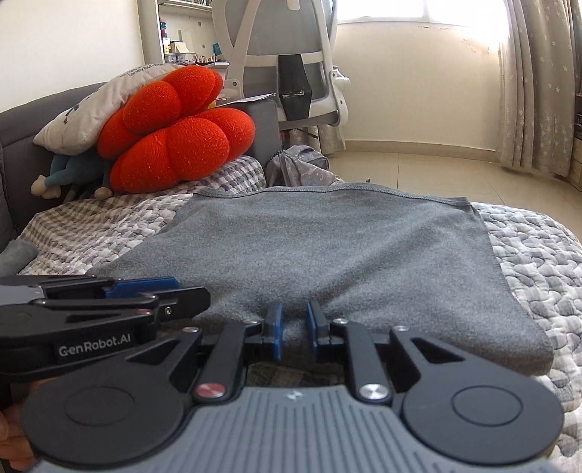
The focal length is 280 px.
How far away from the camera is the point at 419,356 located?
0.213 feet

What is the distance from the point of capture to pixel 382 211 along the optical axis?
0.267m

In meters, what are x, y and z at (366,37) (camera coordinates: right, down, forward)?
(0.562, -1.491, 1.632)

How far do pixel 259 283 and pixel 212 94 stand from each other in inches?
23.91

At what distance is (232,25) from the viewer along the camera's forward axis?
746mm

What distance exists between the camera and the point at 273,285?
7.26 inches

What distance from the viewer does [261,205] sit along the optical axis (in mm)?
309

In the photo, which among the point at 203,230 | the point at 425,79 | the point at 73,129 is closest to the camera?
the point at 203,230

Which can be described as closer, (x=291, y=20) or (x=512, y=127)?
(x=291, y=20)

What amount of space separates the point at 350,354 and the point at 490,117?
7.418 ft

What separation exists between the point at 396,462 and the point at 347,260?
174mm

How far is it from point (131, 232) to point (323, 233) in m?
0.262

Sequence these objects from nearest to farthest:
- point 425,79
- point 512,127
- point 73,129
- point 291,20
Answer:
point 73,129 < point 291,20 < point 512,127 < point 425,79

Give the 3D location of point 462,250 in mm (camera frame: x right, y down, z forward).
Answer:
(136, 10, 191)

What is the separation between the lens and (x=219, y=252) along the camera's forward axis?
0.237 meters

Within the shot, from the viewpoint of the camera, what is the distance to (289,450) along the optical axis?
0.124 ft

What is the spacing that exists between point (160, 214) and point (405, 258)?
1.073 ft

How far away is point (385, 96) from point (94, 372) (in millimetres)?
2205

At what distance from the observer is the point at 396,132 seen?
192.1cm

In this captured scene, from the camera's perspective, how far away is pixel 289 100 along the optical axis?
911 millimetres

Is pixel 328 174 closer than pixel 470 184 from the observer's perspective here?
Yes

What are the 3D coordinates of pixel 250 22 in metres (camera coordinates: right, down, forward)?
(-0.139, -0.734, 0.735)

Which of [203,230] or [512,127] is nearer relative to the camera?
[203,230]
